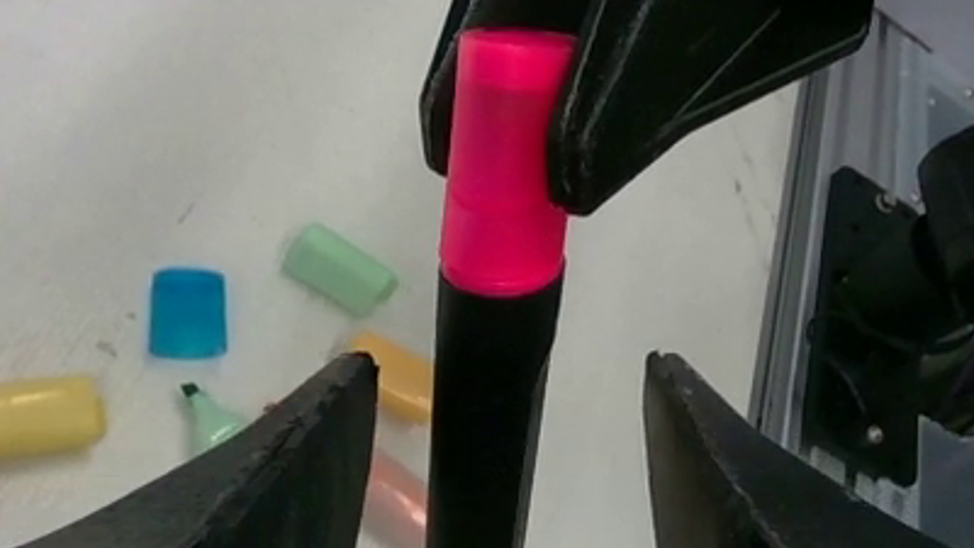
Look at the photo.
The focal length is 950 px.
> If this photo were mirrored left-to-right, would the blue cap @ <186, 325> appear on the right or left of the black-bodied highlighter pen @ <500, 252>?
right
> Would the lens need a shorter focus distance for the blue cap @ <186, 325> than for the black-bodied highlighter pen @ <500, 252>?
no
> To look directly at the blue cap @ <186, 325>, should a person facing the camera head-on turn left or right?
right
